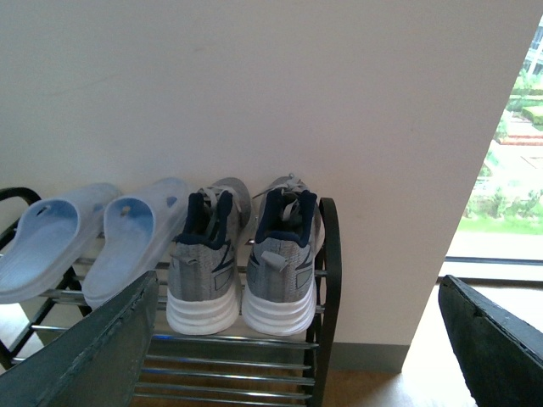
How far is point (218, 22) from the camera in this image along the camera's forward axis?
1.385 ft

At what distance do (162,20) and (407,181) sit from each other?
1.353 feet

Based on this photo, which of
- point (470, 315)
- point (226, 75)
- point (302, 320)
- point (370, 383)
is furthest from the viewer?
point (370, 383)

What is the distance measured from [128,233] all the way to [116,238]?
0.050 feet

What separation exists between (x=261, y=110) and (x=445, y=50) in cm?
25.0

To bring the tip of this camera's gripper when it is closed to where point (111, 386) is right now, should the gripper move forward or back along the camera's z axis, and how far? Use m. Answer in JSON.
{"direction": "back", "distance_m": 0.025}

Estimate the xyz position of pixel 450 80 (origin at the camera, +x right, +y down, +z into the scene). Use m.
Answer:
(0.238, -0.169, 0.447)

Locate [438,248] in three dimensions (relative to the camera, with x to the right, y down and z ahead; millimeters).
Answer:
(290, 71, 586)

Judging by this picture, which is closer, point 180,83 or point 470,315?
point 470,315

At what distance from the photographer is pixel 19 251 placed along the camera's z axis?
40.9 cm

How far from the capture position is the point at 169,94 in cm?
47.3

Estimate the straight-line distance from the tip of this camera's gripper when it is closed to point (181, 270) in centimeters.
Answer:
26.5

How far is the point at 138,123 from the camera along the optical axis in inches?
19.55

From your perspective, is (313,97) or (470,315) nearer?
(470,315)

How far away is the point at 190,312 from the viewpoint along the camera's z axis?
34.6 cm

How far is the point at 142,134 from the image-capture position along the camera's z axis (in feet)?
1.655

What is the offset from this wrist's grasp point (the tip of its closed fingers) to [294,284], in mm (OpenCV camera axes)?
(15, 53, 231)

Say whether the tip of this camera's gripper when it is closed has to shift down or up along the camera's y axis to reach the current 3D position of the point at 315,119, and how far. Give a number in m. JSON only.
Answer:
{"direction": "up", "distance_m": 0.148}

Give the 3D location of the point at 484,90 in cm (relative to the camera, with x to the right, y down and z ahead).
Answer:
(28.7, -15.8, 45.1)

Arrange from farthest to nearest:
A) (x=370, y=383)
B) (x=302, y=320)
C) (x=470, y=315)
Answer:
(x=370, y=383)
(x=302, y=320)
(x=470, y=315)

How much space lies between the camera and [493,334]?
76 mm

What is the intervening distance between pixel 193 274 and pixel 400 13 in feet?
1.287

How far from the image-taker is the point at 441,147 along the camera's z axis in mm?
493

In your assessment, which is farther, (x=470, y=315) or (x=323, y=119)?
(x=323, y=119)

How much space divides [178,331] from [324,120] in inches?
13.03

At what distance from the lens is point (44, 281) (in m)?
0.387
